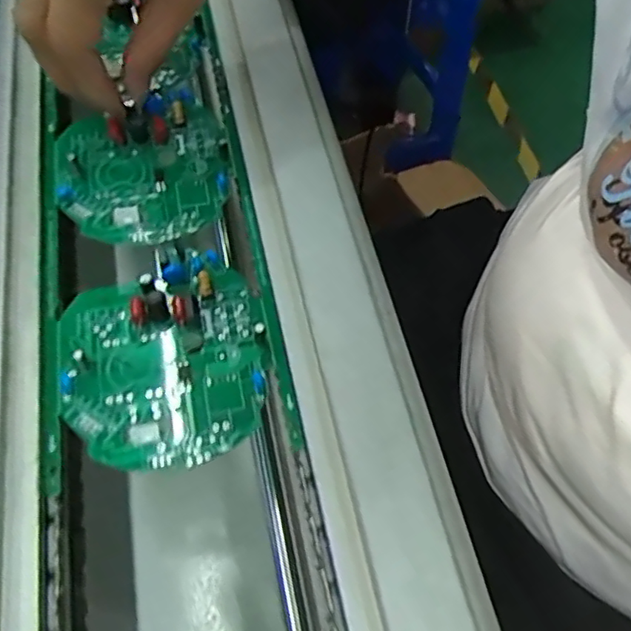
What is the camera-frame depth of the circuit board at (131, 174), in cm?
28.6
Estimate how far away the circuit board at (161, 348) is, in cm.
23.9
